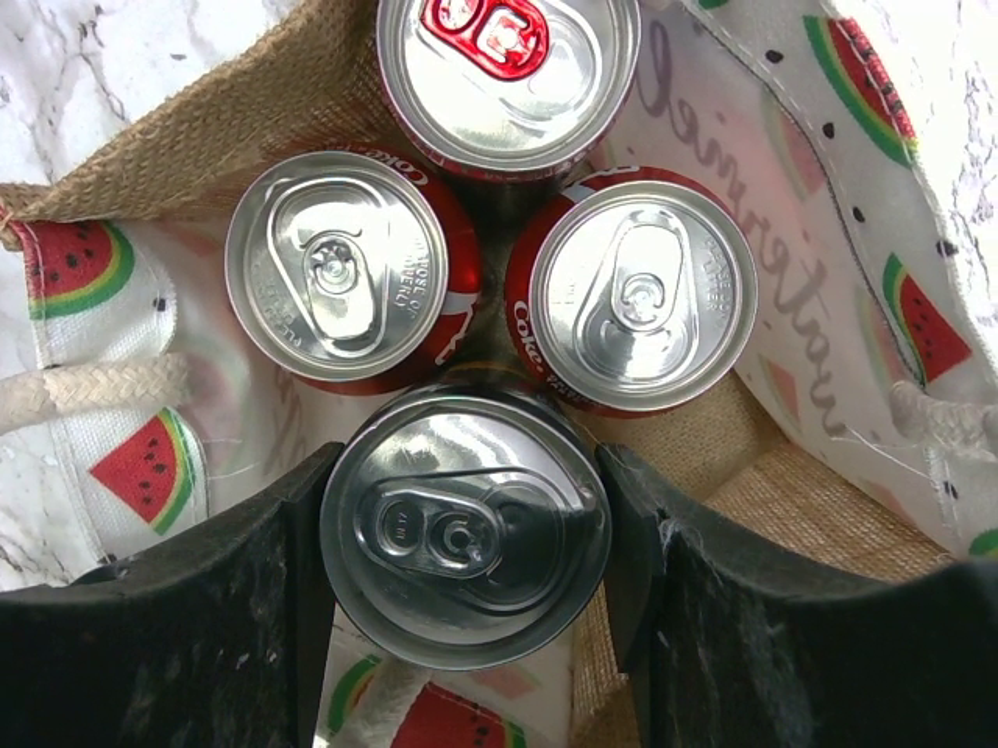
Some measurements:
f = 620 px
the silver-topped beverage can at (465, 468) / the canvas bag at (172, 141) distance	3.4 in
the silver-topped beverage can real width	2.1 in
